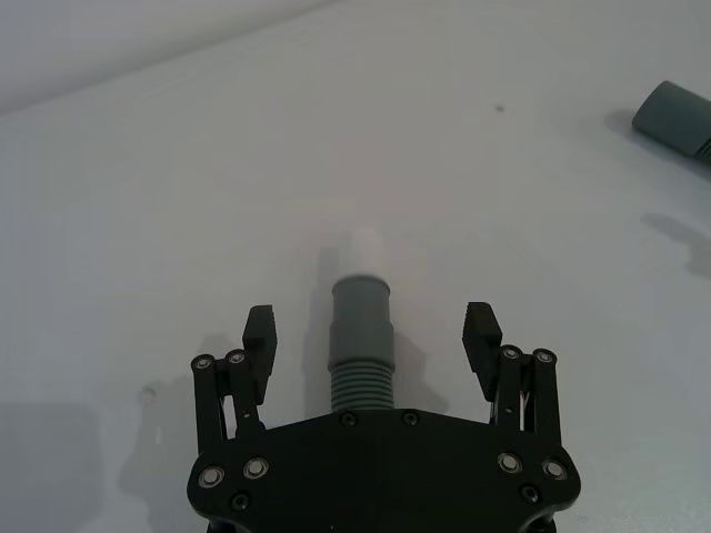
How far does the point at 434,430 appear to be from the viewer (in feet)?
0.349

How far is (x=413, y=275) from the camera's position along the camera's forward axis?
19.6cm

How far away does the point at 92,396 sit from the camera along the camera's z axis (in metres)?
0.163

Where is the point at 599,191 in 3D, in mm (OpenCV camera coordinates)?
(134, -42, 237)

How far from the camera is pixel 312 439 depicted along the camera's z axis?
10.4 centimetres

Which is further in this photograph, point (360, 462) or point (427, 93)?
point (427, 93)

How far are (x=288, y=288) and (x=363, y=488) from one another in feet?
0.366

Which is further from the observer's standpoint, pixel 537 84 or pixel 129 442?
pixel 537 84

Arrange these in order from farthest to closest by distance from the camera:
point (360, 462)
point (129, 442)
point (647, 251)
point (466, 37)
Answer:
point (466, 37) > point (647, 251) > point (129, 442) > point (360, 462)

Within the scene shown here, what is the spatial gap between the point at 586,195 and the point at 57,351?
25.9 centimetres

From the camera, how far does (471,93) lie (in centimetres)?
26.9

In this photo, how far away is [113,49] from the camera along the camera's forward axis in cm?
26.1

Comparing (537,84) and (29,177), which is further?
(537,84)

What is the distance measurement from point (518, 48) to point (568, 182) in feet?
0.406

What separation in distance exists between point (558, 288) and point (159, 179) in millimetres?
197

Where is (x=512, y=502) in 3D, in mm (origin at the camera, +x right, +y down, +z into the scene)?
(33, 48, 90)

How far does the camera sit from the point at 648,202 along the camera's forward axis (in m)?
0.237

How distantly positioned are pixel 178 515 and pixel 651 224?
0.255 meters

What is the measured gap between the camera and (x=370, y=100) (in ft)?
0.838

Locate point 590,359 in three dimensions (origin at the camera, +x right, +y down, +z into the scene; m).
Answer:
(0.100, 0.038, 0.183)

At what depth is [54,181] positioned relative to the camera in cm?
20.8

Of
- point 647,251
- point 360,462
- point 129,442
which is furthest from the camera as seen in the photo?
point 647,251

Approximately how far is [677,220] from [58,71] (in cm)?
35.6
